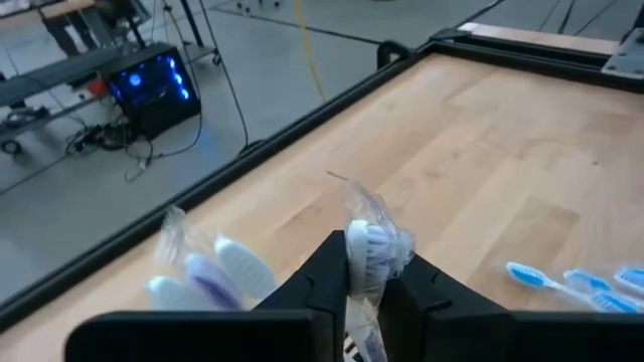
What is the depth value of the point at 259,238?
Answer:
36 cm
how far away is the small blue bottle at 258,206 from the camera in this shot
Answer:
I can't spot any small blue bottle.
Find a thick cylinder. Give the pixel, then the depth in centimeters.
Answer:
No thick cylinder in view, so I can't say.
Locate a plastic-wrapped toothbrush and estimate the distance from the camera (centimeters).
Answer:
369,247, 8 cm
